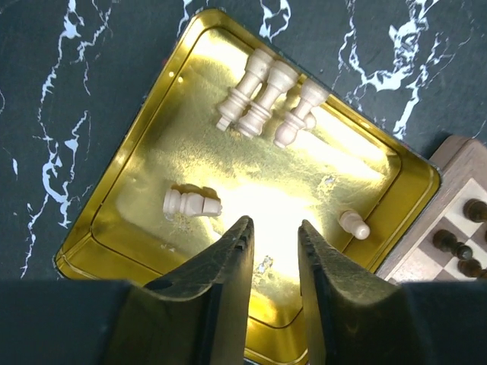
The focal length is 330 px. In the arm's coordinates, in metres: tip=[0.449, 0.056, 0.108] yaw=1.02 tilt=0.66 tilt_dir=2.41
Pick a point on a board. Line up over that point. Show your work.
Board: pixel (476, 178)
Going straight down, the gripper lands at: (258, 182)
Offset right in the image ≈ 0.153 m
Offset up in the image ≈ 0.003 m
Image right, in the arm's axes = (cos(yaw), sin(yaw)) = (cos(1.02), sin(1.02)) = (0.523, 0.852)
Image up, in the arm's axes = (-sin(yaw), cos(yaw)) = (-0.852, 0.523)
Move = offset right * image right + offset up * image up = 0.153 * (0.523, 0.852) + 0.003 * (-0.852, 0.523) = (0.077, 0.132) m
New position = tip + move = (0.449, 0.056) + (0.077, 0.132) = (0.526, 0.188) m
Distance to move = sqrt(0.077^2 + 0.132^2) = 0.153 m
Already lined up (within 0.02 m)? 0.153 >= 0.02, so no
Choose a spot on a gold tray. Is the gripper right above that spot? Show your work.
Gold tray: pixel (346, 167)
Going straight down, the gripper lands at: (258, 182)
Offset right in the image ≈ 0.063 m
Offset up in the image ≈ 0.010 m
Image right, in the arm's axes = (cos(yaw), sin(yaw)) = (cos(1.02), sin(1.02)) = (0.523, 0.852)
Image up, in the arm's axes = (-sin(yaw), cos(yaw)) = (-0.852, 0.523)
Move = offset right * image right + offset up * image up = 0.063 * (0.523, 0.852) + 0.010 * (-0.852, 0.523) = (0.024, 0.059) m
New position = tip + move = (0.449, 0.056) + (0.024, 0.059) = (0.473, 0.115) m
Distance to move = sqrt(0.024^2 + 0.059^2) = 0.064 m
Lined up (within 0.02 m)? 0.064 >= 0.02, so no
